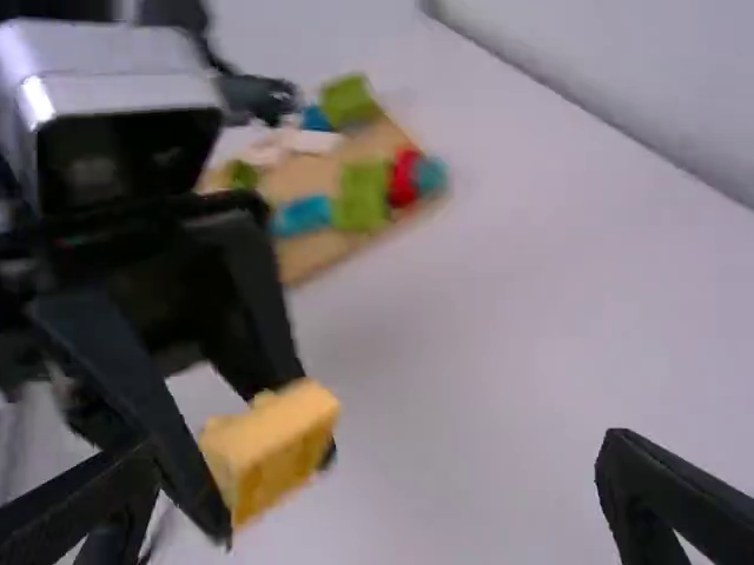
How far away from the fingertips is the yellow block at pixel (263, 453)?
Roughly 3.9 centimeters.
